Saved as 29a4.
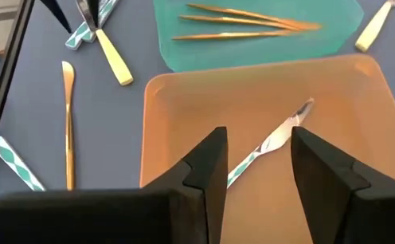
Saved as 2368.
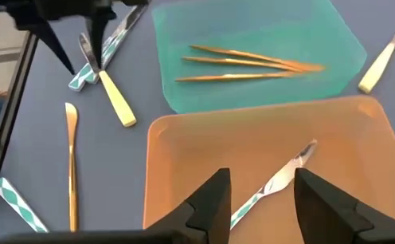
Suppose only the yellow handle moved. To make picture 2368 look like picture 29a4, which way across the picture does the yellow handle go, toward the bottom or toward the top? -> toward the top
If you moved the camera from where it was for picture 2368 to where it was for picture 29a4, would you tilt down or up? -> down
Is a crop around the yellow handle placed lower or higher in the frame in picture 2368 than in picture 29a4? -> lower
